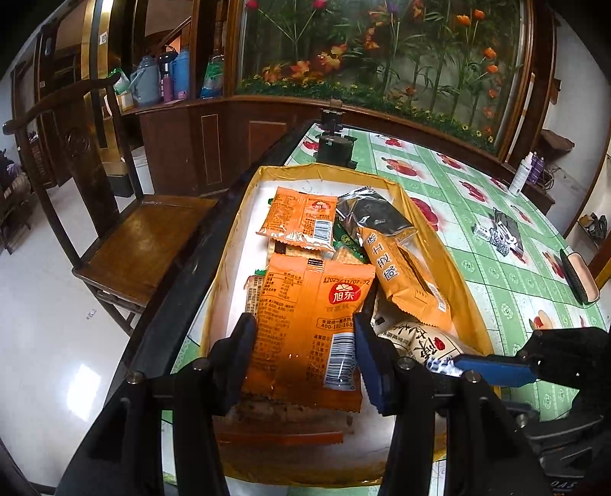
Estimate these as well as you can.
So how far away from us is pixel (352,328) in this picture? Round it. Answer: 0.11 meters.
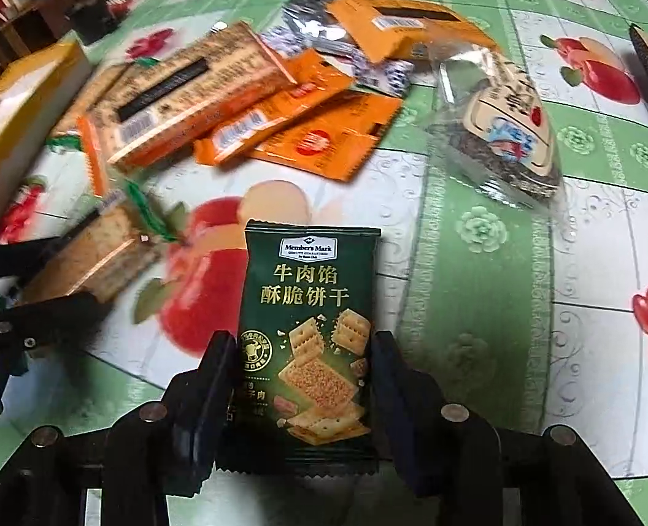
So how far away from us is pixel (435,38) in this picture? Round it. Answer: 0.18 meters.
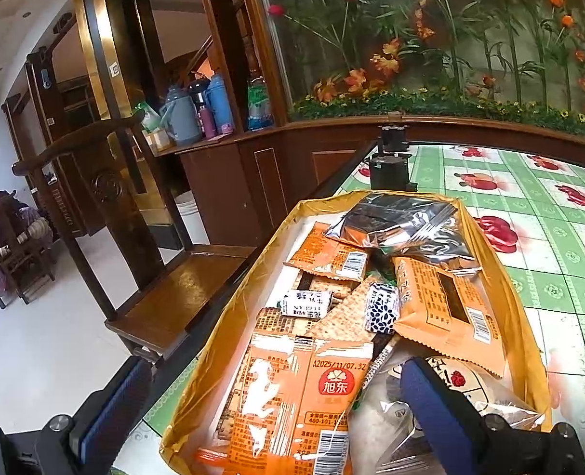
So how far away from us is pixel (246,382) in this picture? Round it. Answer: 0.14 meters.
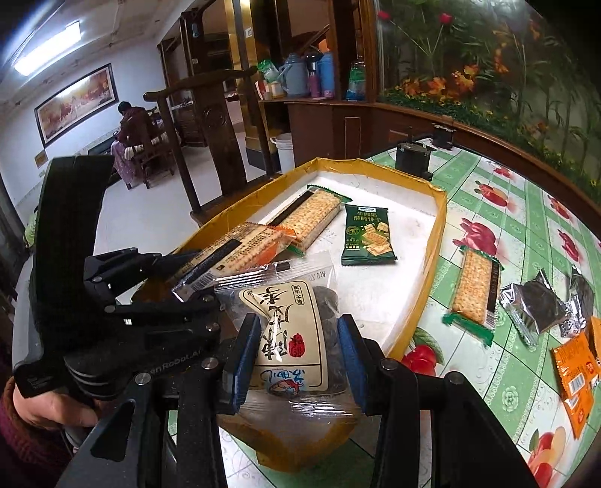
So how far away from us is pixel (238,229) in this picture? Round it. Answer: 0.21 meters.
